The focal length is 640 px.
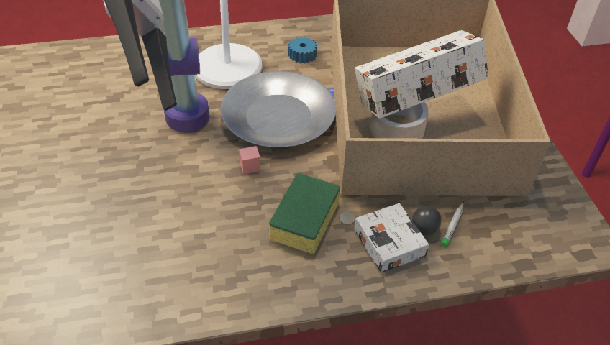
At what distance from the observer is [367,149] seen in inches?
37.25

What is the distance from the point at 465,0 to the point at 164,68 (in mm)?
716

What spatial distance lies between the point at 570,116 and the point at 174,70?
1.689 m

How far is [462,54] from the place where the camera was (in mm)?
1039

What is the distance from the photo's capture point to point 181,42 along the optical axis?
3.208 feet

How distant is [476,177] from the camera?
0.995 m

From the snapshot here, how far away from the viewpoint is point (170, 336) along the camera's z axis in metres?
0.844

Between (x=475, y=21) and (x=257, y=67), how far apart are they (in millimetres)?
434

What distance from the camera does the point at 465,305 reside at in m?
1.724

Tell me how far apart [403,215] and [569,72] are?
1.765 metres

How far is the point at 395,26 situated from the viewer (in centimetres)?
125.6

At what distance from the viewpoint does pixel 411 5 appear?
4.009 feet

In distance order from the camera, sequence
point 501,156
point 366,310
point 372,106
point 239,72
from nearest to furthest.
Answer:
1. point 366,310
2. point 501,156
3. point 372,106
4. point 239,72

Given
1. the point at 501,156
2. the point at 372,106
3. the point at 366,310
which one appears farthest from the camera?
the point at 372,106

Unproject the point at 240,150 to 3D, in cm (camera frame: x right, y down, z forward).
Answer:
(-10.4, -3.5, 103.8)

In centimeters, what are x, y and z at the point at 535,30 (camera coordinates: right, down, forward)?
(94.2, -58.1, 262.3)

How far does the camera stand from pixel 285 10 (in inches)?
105.69

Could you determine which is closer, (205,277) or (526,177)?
(205,277)

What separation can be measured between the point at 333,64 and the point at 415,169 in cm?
33.4

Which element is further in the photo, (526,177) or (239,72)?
(239,72)

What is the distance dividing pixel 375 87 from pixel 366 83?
0.027 meters

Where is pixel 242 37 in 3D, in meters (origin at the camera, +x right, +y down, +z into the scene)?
(-0.127, -0.277, 1.309)

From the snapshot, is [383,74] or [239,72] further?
[239,72]
